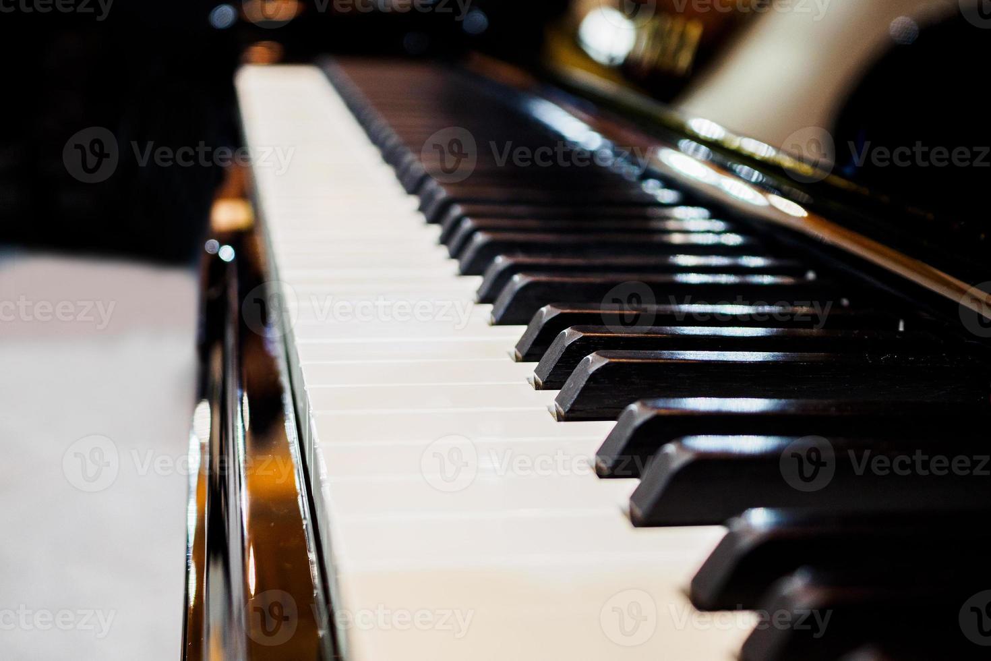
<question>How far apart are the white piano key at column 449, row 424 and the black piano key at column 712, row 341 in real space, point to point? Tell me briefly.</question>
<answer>59 mm</answer>
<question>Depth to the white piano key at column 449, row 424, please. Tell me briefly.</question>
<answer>The depth is 252 mm.</answer>
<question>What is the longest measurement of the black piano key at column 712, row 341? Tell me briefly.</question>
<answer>Approximately 79 mm.</answer>
